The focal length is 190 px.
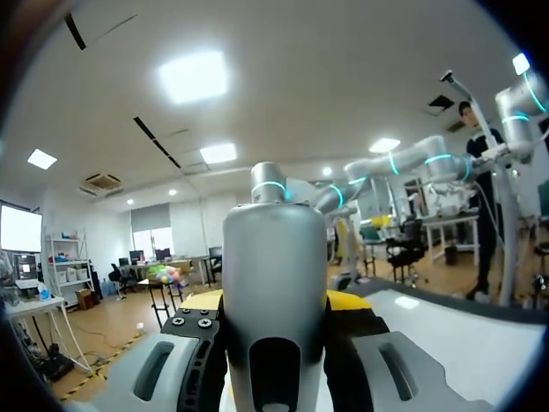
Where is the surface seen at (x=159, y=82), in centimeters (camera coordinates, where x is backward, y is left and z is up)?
(-127.2, 113.8, 122.4)

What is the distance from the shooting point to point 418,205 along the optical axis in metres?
4.182

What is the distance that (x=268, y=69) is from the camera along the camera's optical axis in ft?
5.043

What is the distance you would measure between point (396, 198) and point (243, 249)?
5684 millimetres

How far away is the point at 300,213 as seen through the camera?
3.11 inches

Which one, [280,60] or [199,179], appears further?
[199,179]

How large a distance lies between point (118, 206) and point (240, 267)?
5986mm

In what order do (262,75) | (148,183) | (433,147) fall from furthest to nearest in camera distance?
(148,183), (262,75), (433,147)

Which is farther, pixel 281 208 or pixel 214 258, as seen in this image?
pixel 214 258

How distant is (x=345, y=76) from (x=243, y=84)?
118.1 centimetres

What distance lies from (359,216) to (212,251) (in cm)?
407.7

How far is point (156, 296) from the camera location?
3.075m

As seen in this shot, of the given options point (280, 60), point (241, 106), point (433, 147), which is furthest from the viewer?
point (241, 106)

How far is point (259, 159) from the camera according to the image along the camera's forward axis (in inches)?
150.99

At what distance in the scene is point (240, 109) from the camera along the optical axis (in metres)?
2.142

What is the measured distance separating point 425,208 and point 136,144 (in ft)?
22.488

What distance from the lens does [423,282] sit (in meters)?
1.756

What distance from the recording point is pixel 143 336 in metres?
1.461

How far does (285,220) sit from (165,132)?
275.7cm

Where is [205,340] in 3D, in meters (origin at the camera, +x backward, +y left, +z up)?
(-0.056, 0.027, -0.052)

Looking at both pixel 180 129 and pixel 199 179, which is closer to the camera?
pixel 180 129

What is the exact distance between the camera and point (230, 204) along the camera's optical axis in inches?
191.38

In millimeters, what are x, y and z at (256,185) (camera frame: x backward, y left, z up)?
(-540, 51, 59)
